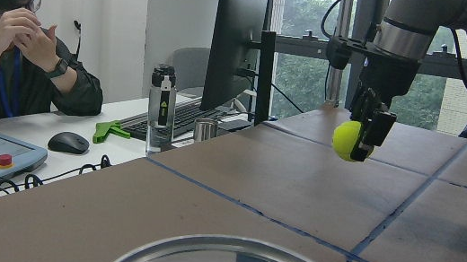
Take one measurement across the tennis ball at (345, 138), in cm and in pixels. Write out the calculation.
True size ≈ 6.1 cm
Edges: (343, 159), (348, 121)
Size in pixels = √((348 − 343)² + (159 − 121)²) = 38 px
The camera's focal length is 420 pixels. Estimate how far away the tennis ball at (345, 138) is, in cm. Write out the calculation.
Distance = focal length × true size ÷ size in pixels = 420 × 6.1 ÷ 38 = 67.4 cm
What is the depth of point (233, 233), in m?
0.550
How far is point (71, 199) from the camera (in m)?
0.604
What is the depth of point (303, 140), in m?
0.981
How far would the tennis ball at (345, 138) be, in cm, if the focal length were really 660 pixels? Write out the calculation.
Distance = focal length × true size ÷ size in pixels = 660 × 6.1 ÷ 38 = 105.9 cm
